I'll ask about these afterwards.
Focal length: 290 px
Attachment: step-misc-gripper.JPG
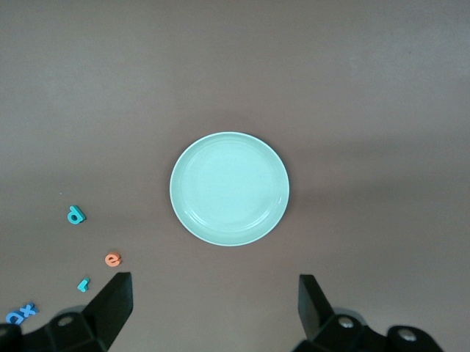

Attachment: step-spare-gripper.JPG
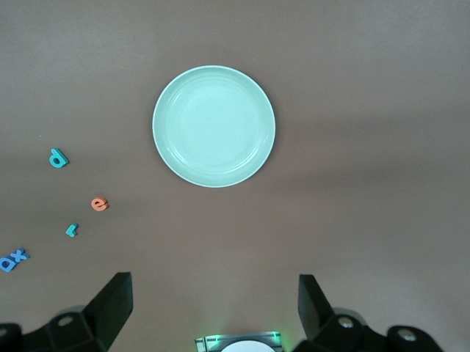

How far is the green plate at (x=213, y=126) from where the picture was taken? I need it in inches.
about 18.8 in
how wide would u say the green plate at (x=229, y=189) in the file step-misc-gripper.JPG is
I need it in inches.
about 7.9 in
